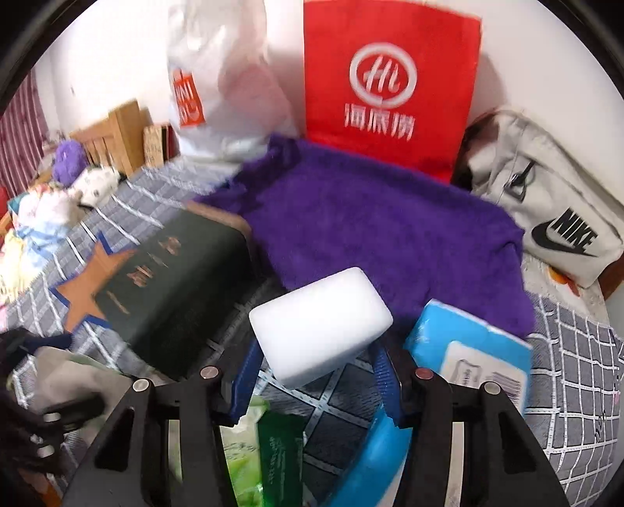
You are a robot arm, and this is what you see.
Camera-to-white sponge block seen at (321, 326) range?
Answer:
8.6 centimeters
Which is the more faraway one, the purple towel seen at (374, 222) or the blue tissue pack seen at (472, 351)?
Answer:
the purple towel
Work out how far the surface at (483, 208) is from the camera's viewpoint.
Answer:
24.8 centimeters
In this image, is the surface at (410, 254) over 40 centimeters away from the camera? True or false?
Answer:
false
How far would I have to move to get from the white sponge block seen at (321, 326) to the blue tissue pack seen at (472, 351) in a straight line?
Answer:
8.9 centimeters
